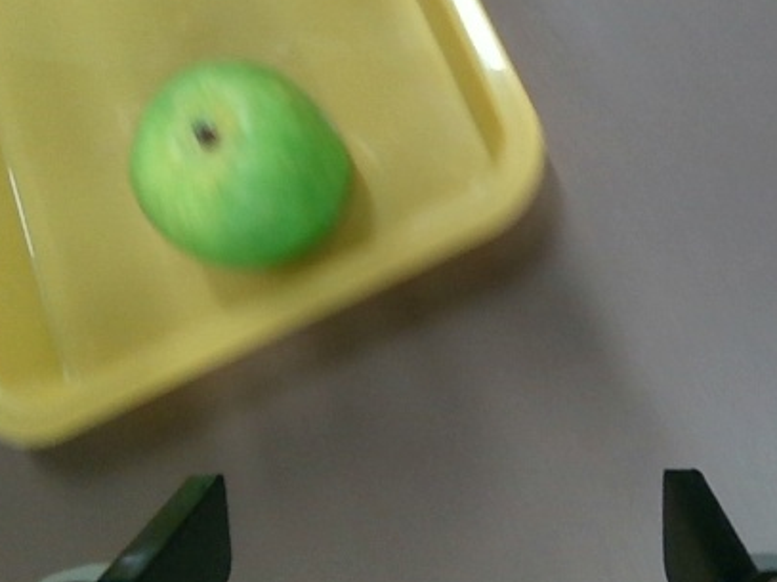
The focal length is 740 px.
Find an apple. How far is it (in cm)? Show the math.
Location: (237, 161)
Endpoints: (164, 84), (309, 249)
Apparent size = sqrt((309 - 164)^2 + (249 - 84)^2) = 220 px
True size ≈ 7.9 cm
Depth = focal length * true size / apparent size = 740 * 7.9 / 220 = 26.6 cm
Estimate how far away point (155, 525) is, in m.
0.13
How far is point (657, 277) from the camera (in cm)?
29.1
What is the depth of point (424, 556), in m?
0.28
